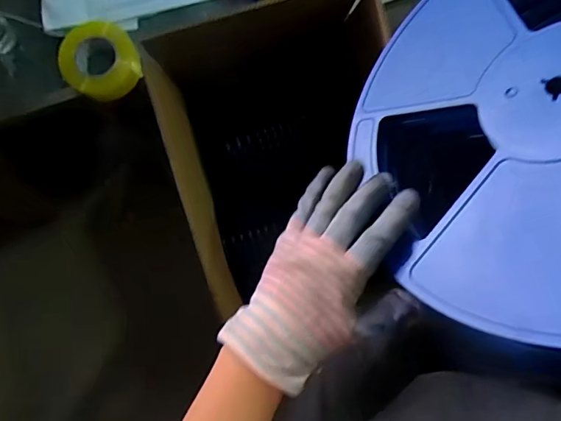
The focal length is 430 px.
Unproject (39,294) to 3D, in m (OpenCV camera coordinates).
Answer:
(-0.692, 0.242, 1.234)

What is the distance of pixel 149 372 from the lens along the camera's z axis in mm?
1438

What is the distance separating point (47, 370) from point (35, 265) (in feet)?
1.009

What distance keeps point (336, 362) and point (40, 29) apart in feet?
2.685

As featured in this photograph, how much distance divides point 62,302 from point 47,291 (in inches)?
2.09

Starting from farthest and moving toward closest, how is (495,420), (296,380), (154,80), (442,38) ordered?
(154,80) → (442,38) → (296,380) → (495,420)

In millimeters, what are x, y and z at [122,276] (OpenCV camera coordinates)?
(-509, 212, 1386)

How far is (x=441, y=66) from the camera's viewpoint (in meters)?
0.351

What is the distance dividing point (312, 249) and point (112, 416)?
143.3 cm

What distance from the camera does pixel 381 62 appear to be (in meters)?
0.399

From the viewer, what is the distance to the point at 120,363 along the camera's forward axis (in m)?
1.385

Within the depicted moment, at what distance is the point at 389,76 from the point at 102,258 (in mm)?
1175

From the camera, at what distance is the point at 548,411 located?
204 mm

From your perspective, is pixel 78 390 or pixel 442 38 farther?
pixel 78 390

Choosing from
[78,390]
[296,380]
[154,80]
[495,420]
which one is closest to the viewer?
[495,420]

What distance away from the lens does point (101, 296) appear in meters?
1.330

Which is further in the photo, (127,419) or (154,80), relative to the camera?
(127,419)

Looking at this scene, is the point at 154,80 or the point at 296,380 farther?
the point at 154,80

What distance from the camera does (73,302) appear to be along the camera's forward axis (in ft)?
4.172

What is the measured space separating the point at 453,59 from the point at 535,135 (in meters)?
0.102

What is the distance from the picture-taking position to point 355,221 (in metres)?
0.322

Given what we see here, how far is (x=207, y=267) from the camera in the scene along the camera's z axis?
0.701 m

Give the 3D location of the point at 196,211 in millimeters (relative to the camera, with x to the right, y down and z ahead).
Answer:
(-136, 2, 693)
